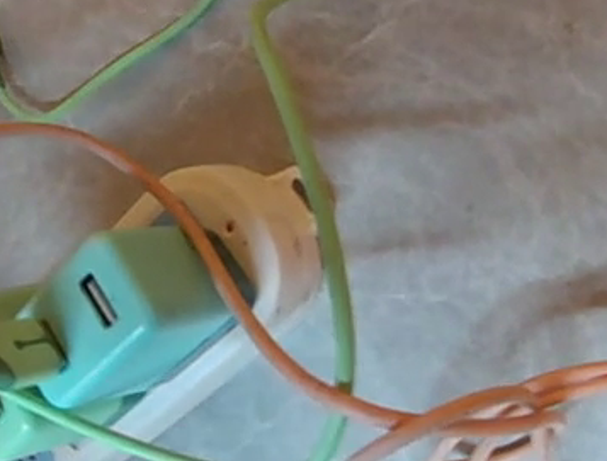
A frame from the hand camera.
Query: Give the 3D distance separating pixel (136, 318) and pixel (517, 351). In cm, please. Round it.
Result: 10
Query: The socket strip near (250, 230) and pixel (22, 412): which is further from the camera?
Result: socket strip near (250, 230)
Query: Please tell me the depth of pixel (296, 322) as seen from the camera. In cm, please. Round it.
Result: 20
